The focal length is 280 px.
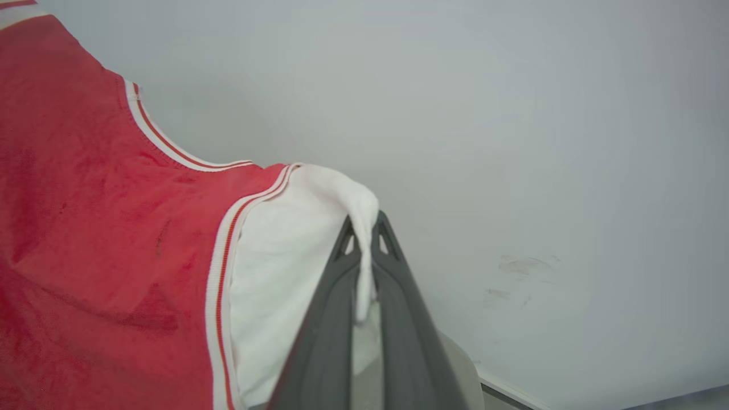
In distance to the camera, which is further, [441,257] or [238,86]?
[441,257]

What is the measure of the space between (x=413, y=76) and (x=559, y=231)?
1.172ft

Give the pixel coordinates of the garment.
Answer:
(102, 256)

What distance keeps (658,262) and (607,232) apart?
0.376 feet

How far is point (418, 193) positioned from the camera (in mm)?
499

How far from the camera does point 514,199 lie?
1.498 ft

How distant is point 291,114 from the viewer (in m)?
0.478

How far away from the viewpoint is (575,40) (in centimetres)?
30.6

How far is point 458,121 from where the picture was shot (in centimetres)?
41.2

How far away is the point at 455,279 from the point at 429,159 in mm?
289

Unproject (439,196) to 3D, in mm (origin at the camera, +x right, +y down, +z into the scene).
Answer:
(136, -9, 491)

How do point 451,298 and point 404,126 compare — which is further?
point 451,298

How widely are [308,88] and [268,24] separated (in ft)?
0.343

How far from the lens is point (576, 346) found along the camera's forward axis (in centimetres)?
50.9

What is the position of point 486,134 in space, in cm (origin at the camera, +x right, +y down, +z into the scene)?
(18.3, -10.0, 41.1)

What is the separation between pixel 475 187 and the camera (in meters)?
0.463

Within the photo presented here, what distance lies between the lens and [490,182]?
452 millimetres

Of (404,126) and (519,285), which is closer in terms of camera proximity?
(404,126)
